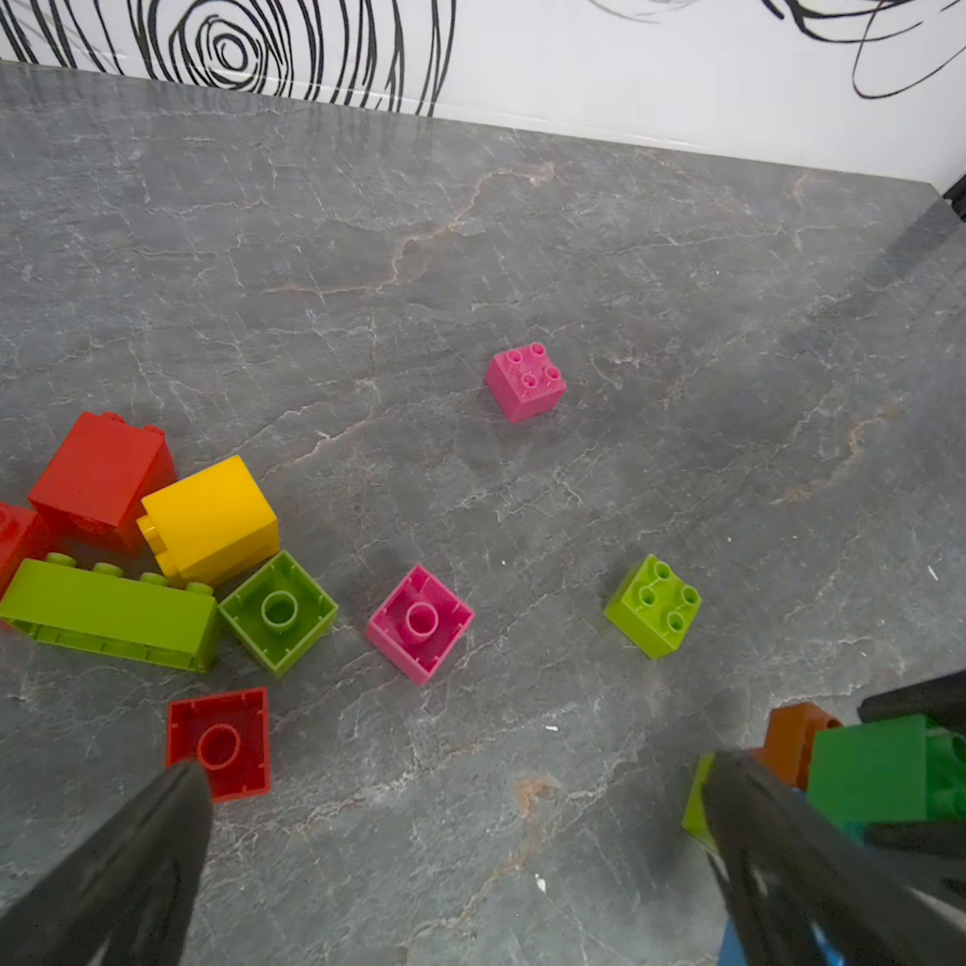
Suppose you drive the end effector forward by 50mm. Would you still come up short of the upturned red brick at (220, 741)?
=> Yes
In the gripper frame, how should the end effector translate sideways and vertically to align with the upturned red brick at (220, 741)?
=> To center the upturned red brick at (220, 741) on the tool axis, the gripper moves 79mm left and 68mm down.
